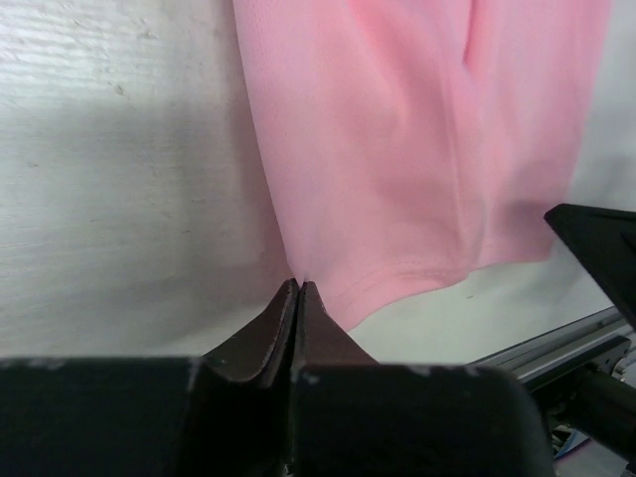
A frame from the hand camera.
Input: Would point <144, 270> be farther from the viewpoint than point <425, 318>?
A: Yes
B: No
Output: B: No
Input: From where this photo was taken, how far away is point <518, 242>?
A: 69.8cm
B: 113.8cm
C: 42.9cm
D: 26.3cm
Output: D: 26.3cm
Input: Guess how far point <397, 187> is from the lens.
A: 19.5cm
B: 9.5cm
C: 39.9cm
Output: A: 19.5cm
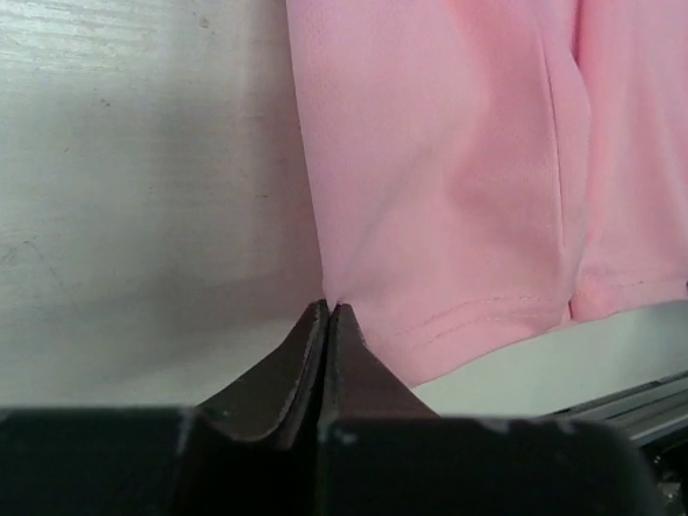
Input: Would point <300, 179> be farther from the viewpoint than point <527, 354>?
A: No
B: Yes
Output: A: No
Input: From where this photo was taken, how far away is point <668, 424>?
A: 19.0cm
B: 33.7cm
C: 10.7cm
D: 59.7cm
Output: B: 33.7cm
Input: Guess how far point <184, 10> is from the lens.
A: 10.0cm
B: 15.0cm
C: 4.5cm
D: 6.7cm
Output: B: 15.0cm
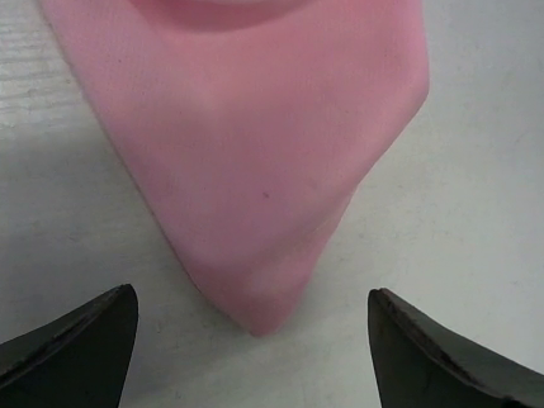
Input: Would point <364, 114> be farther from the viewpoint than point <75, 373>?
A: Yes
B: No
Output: A: Yes
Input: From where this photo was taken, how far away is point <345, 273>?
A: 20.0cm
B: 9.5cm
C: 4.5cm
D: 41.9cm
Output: A: 20.0cm
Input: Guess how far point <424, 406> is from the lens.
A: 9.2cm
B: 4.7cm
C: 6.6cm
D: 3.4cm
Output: A: 9.2cm
